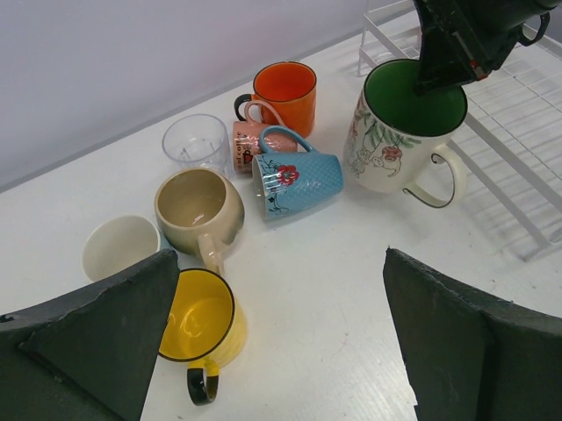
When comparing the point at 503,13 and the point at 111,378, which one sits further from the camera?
the point at 503,13

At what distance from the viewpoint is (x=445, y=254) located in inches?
16.45

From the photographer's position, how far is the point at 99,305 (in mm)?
86

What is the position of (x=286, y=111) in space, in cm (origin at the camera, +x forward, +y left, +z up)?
(47.3, -0.7, 14.0)

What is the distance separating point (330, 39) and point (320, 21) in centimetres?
4.9

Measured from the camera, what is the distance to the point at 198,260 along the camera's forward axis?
0.434 meters

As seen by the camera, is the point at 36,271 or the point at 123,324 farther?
the point at 36,271

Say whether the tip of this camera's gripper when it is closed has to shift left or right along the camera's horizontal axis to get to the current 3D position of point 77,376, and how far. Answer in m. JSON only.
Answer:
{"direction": "left", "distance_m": 0.046}

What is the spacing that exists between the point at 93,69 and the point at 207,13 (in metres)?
0.191

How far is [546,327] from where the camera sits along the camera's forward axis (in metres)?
0.066

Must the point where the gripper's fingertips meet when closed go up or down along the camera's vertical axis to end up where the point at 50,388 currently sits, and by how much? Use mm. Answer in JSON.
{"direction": "down", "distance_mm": 17}

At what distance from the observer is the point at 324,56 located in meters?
0.638

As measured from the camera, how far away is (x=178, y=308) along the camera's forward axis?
377 mm

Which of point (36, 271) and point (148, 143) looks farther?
point (148, 143)

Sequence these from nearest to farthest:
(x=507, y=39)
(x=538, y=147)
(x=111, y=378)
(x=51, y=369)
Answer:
(x=51, y=369)
(x=111, y=378)
(x=507, y=39)
(x=538, y=147)

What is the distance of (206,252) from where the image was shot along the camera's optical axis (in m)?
0.363

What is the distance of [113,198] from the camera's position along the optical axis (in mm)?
507

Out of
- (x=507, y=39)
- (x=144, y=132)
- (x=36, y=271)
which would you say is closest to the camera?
(x=507, y=39)

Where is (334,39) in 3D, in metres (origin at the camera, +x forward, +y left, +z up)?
(0.686, -0.106, 0.351)

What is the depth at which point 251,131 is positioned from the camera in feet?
1.507

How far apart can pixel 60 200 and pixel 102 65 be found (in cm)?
21.1

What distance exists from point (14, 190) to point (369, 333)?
564 mm

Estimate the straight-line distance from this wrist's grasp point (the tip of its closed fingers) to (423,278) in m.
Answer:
0.061

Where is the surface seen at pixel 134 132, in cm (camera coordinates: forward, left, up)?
(60.6, 25.9, 14.5)

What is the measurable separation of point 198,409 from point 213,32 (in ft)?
1.756

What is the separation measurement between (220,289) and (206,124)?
226mm

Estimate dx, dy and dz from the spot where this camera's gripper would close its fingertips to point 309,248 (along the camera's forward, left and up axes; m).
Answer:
(0.288, -0.036, -0.026)
